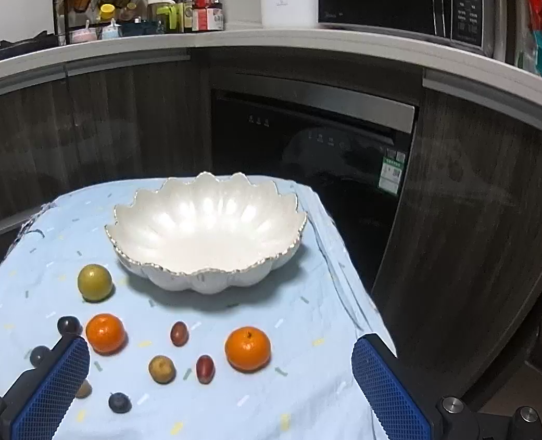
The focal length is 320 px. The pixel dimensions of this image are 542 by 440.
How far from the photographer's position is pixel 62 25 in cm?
88.3

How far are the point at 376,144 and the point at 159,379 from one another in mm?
540

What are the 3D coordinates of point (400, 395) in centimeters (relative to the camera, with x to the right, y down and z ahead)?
(3.8, 4.7, 7.4)

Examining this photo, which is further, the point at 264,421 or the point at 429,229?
the point at 429,229

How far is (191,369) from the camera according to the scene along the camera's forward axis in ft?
0.977

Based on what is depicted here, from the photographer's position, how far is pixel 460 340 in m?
0.564

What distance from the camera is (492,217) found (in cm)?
46.4

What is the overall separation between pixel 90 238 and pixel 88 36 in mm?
734

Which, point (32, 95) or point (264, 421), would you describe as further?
point (32, 95)

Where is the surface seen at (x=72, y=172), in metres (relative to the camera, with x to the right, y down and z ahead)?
(-0.507, -0.131, 0.712)

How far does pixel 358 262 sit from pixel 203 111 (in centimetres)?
62.6

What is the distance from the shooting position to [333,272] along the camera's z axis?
446mm

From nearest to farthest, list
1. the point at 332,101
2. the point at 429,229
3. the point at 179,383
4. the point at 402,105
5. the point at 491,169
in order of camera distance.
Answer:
the point at 179,383 < the point at 491,169 < the point at 402,105 < the point at 429,229 < the point at 332,101

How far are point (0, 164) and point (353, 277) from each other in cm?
78.9

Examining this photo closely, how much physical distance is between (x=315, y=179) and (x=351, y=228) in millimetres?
139

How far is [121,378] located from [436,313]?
0.603 metres

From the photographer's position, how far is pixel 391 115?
543mm

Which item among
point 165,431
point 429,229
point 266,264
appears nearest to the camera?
point 165,431

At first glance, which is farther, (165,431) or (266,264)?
(266,264)

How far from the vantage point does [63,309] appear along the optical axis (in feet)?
1.125

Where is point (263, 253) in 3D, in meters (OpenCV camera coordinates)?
(-0.011, 0.049, 0.473)

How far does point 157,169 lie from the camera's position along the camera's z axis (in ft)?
2.983

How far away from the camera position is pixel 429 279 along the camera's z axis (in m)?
0.594
